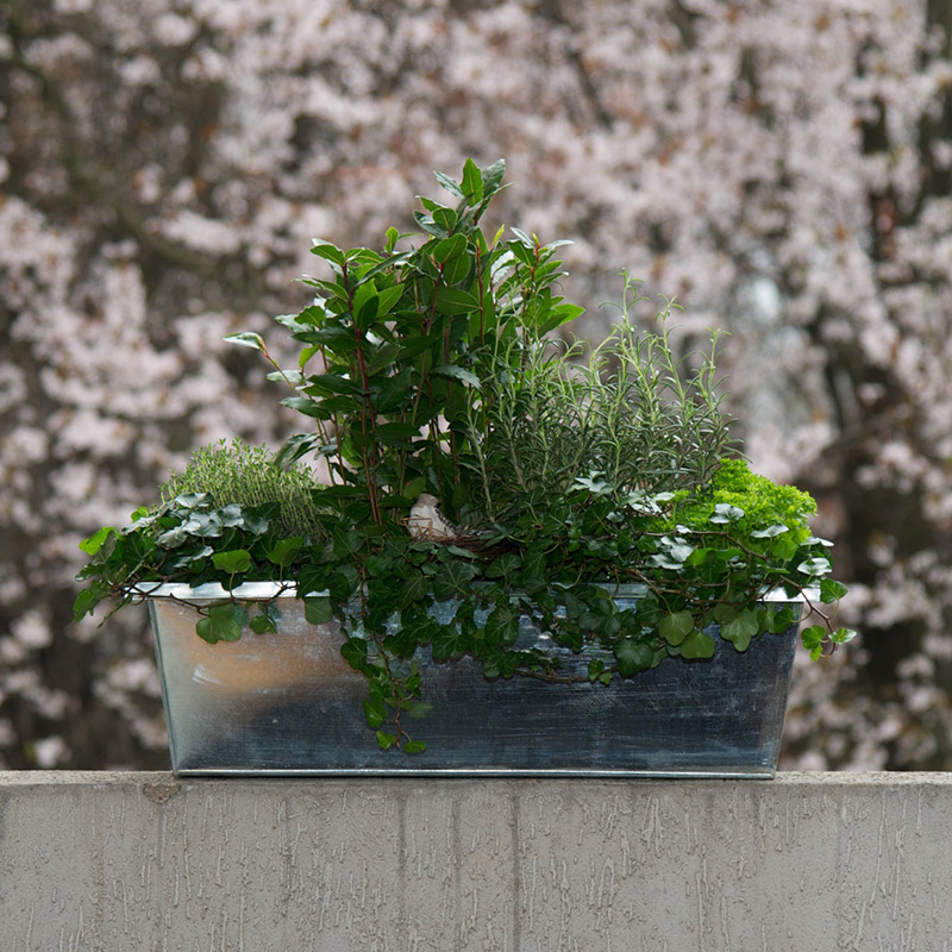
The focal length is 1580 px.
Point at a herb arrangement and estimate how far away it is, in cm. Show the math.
Location: (492, 476)
Opposite edges: (93, 536), (813, 506)
Size in pixels = √((813 - 93)² + (536 - 506)²) = 721 px
Physical size ≈ 64.1 cm
Depth = focal length × physical size / size in pixels = 1580 × 64.1 / 721 = 140.5 cm
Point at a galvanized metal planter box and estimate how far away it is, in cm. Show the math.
Location: (468, 708)
Opposite edges: (163, 689), (782, 727)
Size in pixels = √((782 - 163)² + (727 - 689)²) = 620 px
Physical size ≈ 54.9 cm
Depth = focal length × physical size / size in pixels = 1580 × 54.9 / 620 = 139.9 cm
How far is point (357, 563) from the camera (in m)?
1.377
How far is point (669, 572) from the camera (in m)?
1.371
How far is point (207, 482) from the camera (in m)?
1.510
